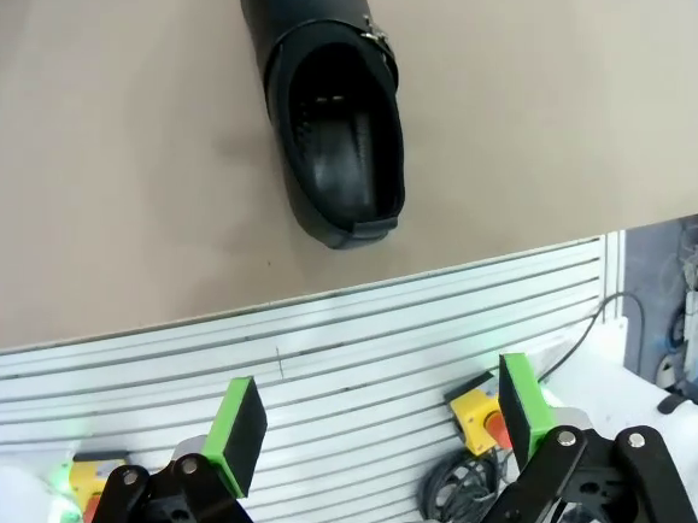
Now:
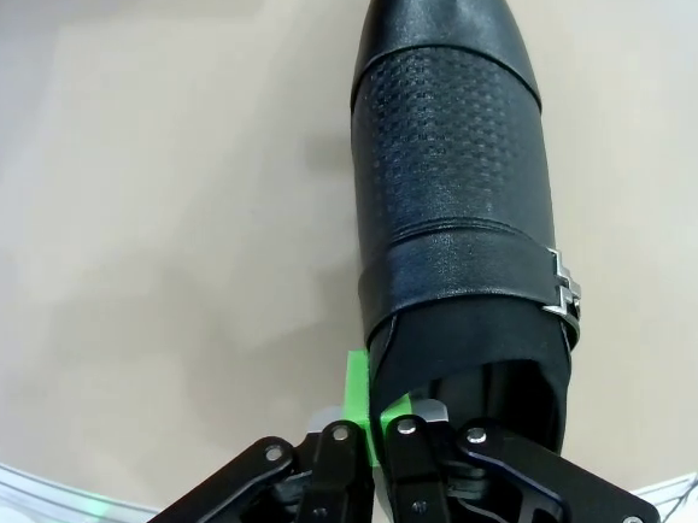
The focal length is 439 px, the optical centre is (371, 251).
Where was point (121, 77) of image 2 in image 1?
[83, 2]
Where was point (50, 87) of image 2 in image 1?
[29, 20]
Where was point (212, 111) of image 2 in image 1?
[147, 9]
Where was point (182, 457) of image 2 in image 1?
[149, 265]
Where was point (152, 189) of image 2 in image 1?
[112, 65]
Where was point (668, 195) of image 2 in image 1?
[464, 16]
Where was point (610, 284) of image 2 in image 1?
[432, 77]
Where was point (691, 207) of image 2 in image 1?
[486, 23]
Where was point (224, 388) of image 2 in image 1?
[174, 192]
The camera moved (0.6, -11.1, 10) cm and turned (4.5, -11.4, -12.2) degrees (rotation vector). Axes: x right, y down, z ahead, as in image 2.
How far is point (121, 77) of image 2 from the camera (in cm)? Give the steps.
Match in image 1: (83, 2)
Lens distortion: too large to triangulate
Depth ~ 18.1 cm
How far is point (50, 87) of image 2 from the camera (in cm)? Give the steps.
Match in image 1: (29, 20)
Lens distortion: too large to triangulate
Depth ~ 17.7 cm
